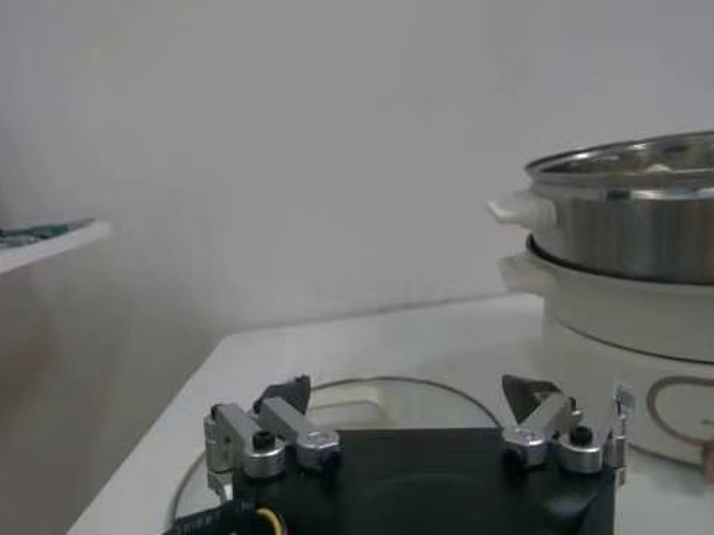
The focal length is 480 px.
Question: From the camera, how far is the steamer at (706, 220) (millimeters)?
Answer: ~273 mm

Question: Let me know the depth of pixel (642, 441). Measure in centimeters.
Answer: ~34.3 cm

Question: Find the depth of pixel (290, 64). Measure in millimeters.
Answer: ~670 mm

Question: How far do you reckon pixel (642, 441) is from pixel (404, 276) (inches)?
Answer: ~17.1 in

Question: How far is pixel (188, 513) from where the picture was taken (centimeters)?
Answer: ~38.5 cm

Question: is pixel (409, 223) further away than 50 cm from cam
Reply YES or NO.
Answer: YES

